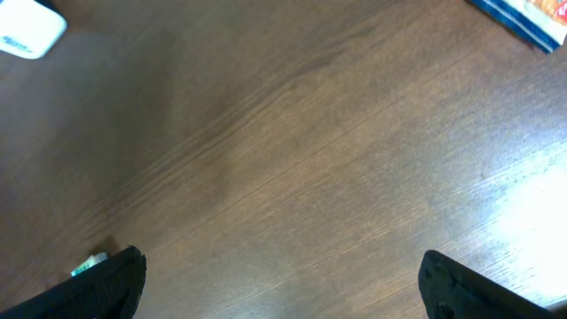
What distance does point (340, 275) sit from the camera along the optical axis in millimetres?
311

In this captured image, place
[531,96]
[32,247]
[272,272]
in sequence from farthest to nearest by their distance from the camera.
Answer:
[32,247] → [272,272] → [531,96]

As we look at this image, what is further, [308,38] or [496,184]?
[308,38]

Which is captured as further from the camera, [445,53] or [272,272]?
[272,272]

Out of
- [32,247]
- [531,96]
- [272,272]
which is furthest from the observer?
[32,247]

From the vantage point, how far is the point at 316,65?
0.310 metres

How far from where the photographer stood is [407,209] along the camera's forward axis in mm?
289

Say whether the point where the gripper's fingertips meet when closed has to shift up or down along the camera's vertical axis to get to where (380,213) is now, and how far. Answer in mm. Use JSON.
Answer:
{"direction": "down", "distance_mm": 22}

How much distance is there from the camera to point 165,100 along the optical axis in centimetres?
36.9

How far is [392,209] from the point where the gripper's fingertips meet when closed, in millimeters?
229

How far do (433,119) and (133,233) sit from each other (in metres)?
0.395

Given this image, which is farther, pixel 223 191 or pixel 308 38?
pixel 223 191

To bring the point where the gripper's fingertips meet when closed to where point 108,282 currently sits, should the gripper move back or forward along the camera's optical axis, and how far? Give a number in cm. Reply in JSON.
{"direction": "back", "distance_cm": 1.9}

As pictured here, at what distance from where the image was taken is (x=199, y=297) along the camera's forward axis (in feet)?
1.195

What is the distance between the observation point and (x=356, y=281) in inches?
12.05

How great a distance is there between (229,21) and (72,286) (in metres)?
0.333

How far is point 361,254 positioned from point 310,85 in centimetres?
18.9

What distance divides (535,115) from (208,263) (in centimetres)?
37.6

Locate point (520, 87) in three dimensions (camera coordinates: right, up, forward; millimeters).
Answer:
(217, 64, 258)

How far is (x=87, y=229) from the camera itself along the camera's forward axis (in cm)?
41.7

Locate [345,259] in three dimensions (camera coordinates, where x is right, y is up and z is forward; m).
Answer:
(0.070, -0.108, 0.309)

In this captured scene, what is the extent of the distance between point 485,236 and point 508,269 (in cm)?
3.6

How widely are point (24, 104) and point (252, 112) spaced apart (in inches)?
15.27

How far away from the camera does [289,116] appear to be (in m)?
0.321

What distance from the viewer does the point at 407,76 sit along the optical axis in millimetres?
284

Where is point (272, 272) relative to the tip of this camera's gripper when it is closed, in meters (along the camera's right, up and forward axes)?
(-0.010, -0.098, 0.239)

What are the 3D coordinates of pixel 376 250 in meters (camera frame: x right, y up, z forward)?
(0.099, -0.096, 0.299)
